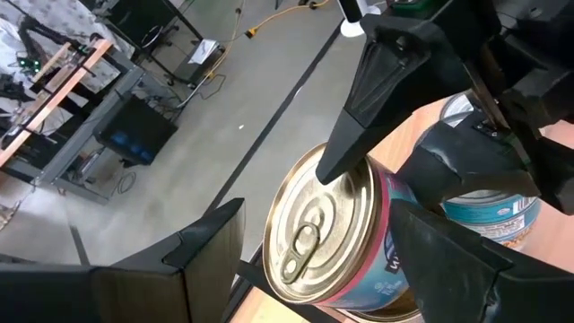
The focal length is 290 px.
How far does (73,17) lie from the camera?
112.86 inches

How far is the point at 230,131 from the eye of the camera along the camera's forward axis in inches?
86.24

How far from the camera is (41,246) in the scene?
286.4cm

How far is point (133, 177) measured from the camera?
2592 mm

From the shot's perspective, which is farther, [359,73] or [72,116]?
[72,116]

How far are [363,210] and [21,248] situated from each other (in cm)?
422.1

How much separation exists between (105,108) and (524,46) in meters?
2.77

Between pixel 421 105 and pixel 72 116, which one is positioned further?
pixel 72 116

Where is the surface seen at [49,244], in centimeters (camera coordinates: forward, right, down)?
(278.6, -232.5, 78.2)

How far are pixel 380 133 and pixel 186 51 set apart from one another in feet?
11.18

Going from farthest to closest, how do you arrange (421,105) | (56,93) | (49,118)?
(49,118) → (56,93) → (421,105)

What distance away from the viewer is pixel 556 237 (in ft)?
0.96

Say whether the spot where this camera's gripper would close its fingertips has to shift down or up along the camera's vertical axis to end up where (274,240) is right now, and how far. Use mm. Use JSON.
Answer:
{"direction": "down", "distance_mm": 24}

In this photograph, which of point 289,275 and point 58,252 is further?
point 58,252

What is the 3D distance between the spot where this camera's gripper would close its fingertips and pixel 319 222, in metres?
0.04

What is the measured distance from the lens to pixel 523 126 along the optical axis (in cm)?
12.9

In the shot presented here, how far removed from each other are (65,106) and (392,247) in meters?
3.00

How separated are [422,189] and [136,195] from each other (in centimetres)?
264.3

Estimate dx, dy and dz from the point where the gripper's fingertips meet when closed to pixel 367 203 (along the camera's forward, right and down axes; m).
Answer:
(0.017, 0.024, -0.002)

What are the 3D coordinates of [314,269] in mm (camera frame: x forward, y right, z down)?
(136, 12, 50)

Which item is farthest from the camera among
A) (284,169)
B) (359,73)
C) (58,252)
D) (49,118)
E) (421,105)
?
(58,252)

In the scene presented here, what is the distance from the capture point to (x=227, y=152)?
2.08 metres

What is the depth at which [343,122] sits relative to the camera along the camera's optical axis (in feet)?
0.45

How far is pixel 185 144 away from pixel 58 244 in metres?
1.61

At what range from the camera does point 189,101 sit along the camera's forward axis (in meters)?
2.76

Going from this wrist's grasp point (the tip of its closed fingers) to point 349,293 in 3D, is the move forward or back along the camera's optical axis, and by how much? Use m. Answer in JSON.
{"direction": "forward", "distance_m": 0.020}

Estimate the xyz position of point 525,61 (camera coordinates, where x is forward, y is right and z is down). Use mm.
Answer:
(110, 90, -39)
